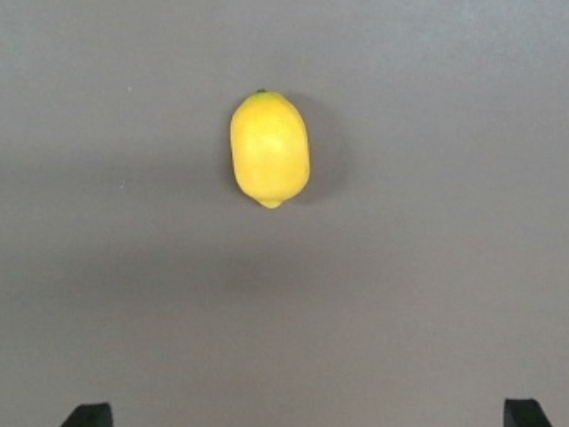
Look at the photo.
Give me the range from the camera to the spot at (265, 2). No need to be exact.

Somewhere near 53 cm.

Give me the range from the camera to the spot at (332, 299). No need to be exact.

Somewhere near 58 cm.

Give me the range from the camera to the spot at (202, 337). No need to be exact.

Somewhere near 60 cm.

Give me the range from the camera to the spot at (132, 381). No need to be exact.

Somewhere near 62 cm.

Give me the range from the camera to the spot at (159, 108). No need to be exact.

Somewhere near 56 cm.

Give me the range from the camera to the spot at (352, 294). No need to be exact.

Somewhere near 58 cm.

